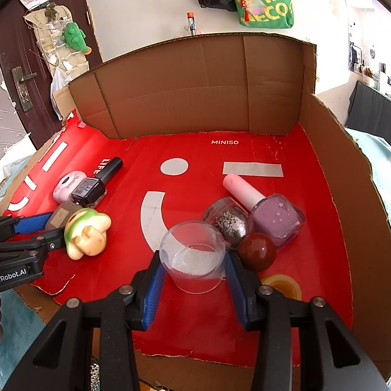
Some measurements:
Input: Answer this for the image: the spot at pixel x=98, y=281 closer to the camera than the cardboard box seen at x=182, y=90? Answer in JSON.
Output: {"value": true}
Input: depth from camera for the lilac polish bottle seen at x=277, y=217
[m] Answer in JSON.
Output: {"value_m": 0.122}
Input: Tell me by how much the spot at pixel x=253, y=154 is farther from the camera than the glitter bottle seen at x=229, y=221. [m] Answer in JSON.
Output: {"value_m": 0.089}
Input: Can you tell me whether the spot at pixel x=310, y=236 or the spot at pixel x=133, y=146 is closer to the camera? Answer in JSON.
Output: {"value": "spot at pixel x=310, y=236"}
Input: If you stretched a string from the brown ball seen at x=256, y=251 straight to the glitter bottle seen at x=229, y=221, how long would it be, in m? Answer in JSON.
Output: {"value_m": 0.027}
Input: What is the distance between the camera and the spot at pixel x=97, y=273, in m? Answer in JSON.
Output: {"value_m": 0.130}
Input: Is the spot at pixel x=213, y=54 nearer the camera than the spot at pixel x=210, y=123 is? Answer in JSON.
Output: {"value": true}
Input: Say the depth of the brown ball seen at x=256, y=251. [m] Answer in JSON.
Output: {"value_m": 0.107}
